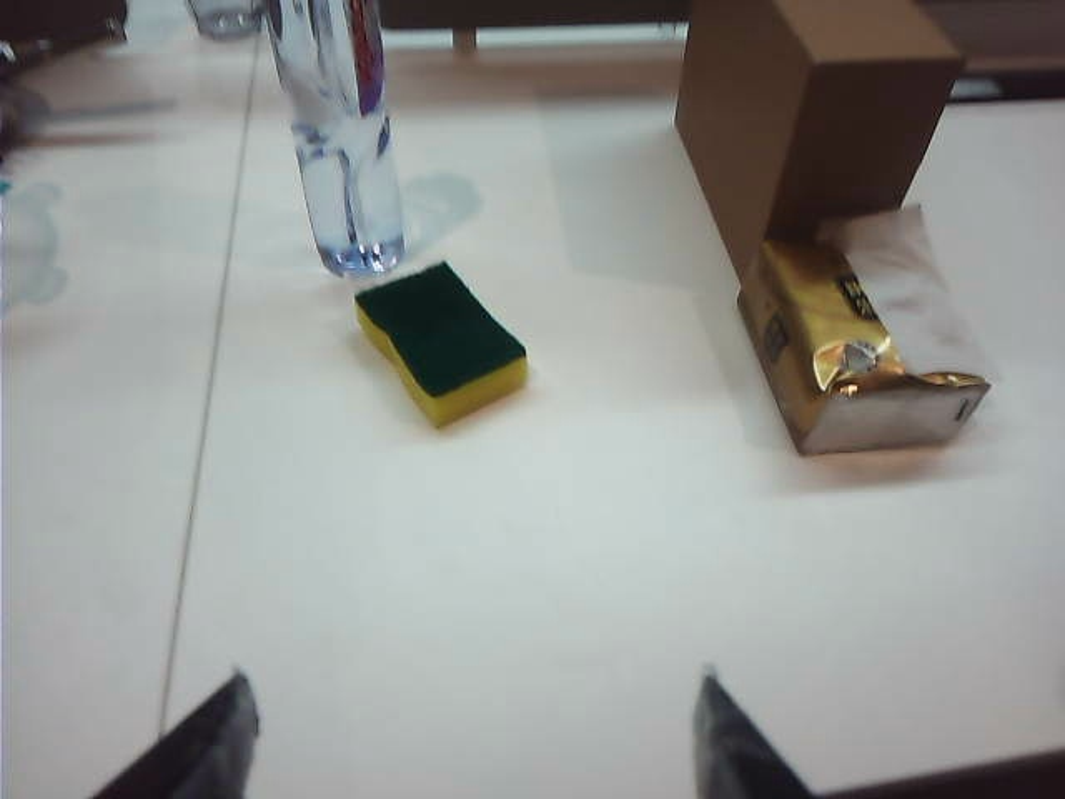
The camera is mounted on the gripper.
Let's figure out how wide the sponge at column 456, row 358 is. (Unit: cm) Reply in plain English. In reality, the sponge at column 456, row 358 is 7.0 centimetres wide.
Between the tissue box at column 844, row 390 and the bottle at column 326, row 40, how far is it in cm? Reply in plain English. The tissue box at column 844, row 390 lies at a distance from the bottle at column 326, row 40 of about 34.6 centimetres.
